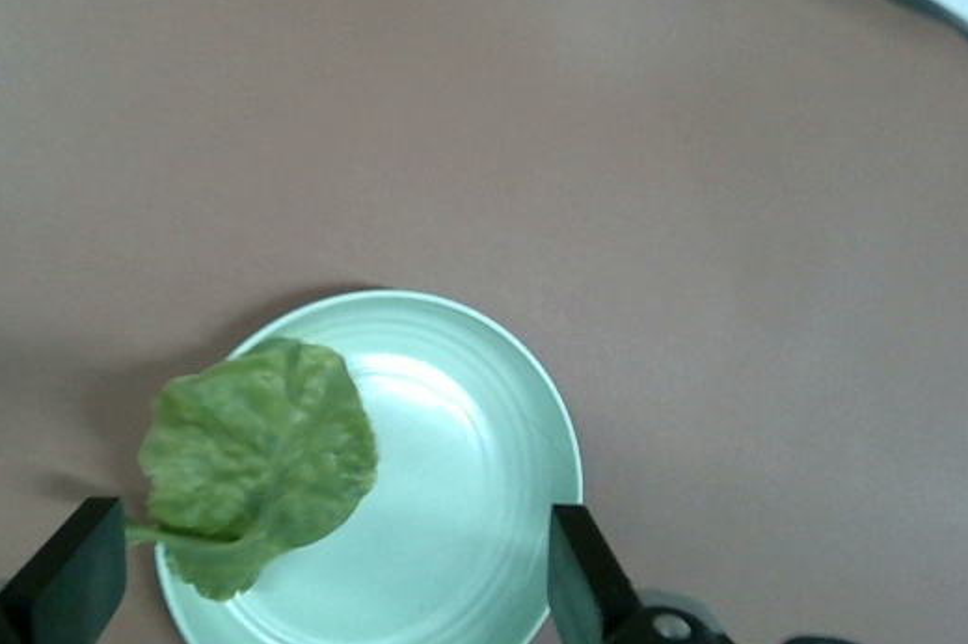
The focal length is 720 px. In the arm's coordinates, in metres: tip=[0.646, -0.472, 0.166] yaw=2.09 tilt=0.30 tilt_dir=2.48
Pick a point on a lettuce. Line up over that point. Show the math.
Lettuce: at (259, 453)
Spot straight below the gripper: (268, 424)
Offset right in the image ~ -0.003 m
Offset up in the image ~ -0.011 m
Image right, in the arm's axes = (cos(yaw), sin(yaw)) = (cos(2.09), sin(2.09)) = (-0.496, 0.868)
Image up, in the arm's axes = (-sin(yaw), cos(yaw)) = (-0.868, -0.496)
Move = offset right * image right + offset up * image up = -0.003 * (-0.496, 0.868) + (-0.011) * (-0.868, -0.496) = (0.011, 0.003) m
Goal = tip + move = (0.646, -0.472) + (0.011, 0.003) = (0.657, -0.469) m
Distance to move = sqrt(0.011**2 + 0.003**2) = 0.011 m
Lined up to begin with (within 0.02 m)? 0.011 < 0.02, so yes
